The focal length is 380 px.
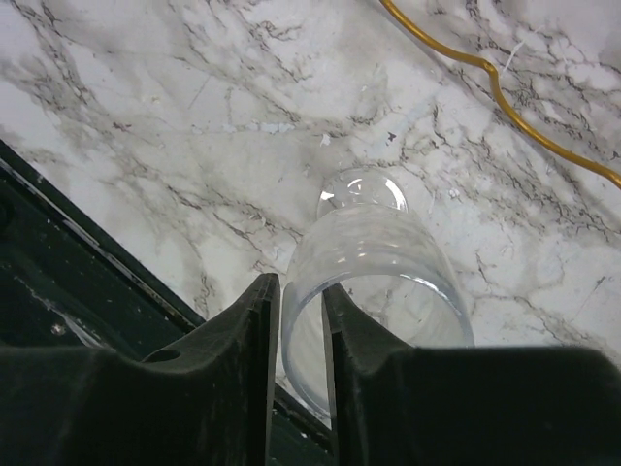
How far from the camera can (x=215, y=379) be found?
0.064 meters

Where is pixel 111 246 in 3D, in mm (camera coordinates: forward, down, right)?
(312, 9, -167)

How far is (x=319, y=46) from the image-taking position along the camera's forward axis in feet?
0.852

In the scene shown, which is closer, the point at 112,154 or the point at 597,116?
the point at 597,116

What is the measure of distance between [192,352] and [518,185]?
0.885 feet

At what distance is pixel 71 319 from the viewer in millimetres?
329

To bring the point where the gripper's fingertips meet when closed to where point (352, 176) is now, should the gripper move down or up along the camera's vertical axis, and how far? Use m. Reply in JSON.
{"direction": "up", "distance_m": 0.063}

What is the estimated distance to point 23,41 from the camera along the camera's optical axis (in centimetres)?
27.4

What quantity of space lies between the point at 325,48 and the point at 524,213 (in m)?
0.186

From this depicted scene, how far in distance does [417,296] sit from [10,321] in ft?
1.157

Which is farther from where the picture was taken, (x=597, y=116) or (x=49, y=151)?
(x=49, y=151)

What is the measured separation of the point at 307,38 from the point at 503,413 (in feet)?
0.900

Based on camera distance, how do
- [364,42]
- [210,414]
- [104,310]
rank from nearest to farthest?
[210,414], [364,42], [104,310]

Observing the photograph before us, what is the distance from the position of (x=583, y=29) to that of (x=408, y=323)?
23.5cm

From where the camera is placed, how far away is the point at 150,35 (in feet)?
0.873

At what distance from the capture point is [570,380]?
0.031m

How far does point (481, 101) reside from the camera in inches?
10.28

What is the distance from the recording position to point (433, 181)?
277 mm

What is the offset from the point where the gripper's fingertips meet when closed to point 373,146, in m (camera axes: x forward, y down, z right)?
(0.125, -0.084, 0.049)

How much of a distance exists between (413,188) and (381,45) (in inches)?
4.00

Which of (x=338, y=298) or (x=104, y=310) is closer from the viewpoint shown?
(x=338, y=298)

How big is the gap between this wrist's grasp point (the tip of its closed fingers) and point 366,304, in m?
0.164

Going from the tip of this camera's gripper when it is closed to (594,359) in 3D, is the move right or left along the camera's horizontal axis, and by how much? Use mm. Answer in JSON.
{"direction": "right", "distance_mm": 30}

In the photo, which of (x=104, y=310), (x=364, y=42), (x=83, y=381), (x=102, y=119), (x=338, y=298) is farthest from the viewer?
(x=104, y=310)

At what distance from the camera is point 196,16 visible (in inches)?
10.27

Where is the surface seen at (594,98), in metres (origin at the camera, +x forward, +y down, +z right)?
(0.255, -0.093, 0.191)

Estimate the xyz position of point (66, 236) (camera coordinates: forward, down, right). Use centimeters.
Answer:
(31.1, 0.1, -20.4)
